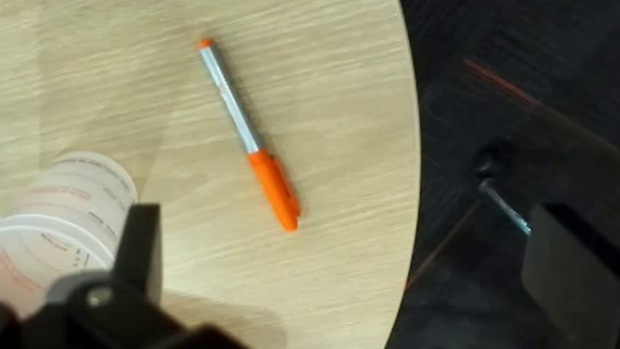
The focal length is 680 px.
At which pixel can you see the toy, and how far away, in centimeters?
No toy in this image

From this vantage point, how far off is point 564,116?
123.8 centimeters

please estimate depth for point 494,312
142.3 centimeters

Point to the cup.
89,187

